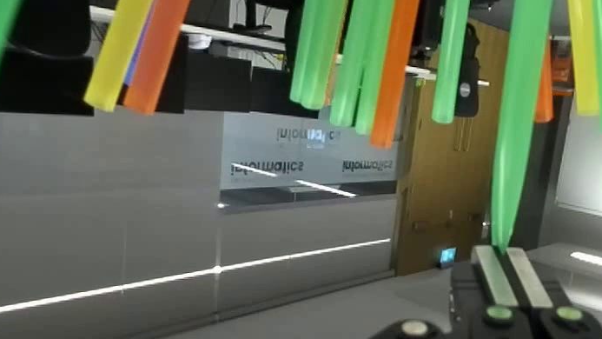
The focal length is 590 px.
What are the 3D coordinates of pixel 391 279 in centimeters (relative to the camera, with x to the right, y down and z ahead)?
(89.0, 108.4, 574.0)

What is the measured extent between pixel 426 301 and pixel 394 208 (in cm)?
104.6

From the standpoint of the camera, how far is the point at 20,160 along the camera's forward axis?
3505mm

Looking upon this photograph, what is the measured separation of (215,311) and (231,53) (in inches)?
74.39

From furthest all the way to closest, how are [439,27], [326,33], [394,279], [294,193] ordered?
[394,279], [294,193], [439,27], [326,33]

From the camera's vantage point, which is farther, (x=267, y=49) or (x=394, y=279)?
(x=394, y=279)

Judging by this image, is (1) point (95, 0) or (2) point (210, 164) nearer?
(1) point (95, 0)

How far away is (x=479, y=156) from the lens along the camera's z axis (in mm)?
6488

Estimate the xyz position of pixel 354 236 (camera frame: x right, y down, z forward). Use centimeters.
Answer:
(49.8, 61.9, 541.3)

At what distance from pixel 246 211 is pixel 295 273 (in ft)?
2.58

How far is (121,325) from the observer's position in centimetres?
404.1

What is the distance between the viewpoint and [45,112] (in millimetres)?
3258

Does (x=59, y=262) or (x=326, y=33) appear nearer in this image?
(x=326, y=33)

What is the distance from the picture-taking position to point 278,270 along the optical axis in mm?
4869

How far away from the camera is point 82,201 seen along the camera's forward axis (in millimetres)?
3764

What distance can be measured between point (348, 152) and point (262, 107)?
1.30 metres

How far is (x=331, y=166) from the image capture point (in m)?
5.18

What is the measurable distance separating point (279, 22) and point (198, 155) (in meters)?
1.05

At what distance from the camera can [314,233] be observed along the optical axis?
16.673ft

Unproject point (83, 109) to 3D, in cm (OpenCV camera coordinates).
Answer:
(-112.5, -30.9, 335.0)

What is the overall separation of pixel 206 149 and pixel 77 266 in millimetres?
1116

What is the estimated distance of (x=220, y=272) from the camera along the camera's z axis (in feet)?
14.73

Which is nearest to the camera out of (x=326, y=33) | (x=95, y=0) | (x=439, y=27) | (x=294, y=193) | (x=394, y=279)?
(x=326, y=33)
